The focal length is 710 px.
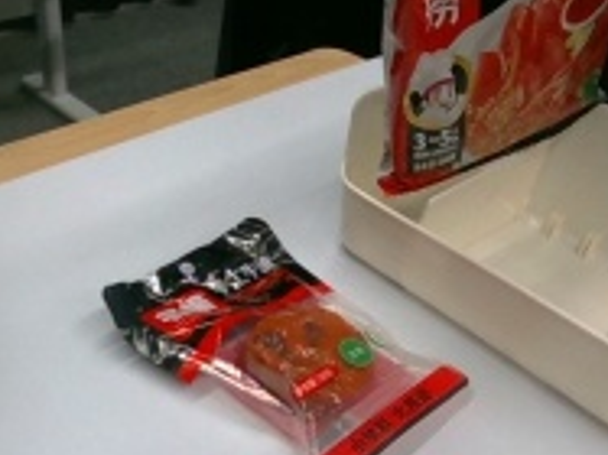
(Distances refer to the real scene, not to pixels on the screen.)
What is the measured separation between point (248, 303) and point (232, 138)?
20.5 centimetres

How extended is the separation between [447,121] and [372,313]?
0.110 m

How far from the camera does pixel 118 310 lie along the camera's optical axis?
13.13 inches

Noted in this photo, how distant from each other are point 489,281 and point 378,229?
0.234ft

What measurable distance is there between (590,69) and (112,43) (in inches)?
85.76

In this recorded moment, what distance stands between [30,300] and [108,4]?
2385 mm

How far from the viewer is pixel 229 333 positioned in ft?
1.092

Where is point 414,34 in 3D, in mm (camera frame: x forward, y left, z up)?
(333, -50, 88)

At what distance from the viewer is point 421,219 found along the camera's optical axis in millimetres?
388

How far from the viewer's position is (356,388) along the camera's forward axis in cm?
31.9

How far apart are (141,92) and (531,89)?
1.822m

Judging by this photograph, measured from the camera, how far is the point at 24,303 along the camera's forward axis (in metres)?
0.359

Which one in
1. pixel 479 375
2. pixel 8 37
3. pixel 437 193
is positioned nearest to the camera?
pixel 479 375

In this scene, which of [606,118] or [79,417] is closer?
[79,417]

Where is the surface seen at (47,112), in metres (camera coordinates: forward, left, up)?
(1.947, 0.718, 0.321)

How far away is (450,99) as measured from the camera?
1.191 feet

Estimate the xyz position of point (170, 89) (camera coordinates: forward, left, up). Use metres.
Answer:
(2.122, 0.402, 0.411)

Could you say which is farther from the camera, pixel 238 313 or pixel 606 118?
pixel 606 118

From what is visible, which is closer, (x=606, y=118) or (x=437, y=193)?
(x=437, y=193)

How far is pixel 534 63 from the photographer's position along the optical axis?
388 millimetres

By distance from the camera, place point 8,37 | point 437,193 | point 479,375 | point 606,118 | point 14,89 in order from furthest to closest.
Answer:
point 8,37, point 14,89, point 606,118, point 437,193, point 479,375

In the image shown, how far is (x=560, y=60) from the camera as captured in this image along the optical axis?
0.401 metres

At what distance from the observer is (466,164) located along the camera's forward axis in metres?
0.393
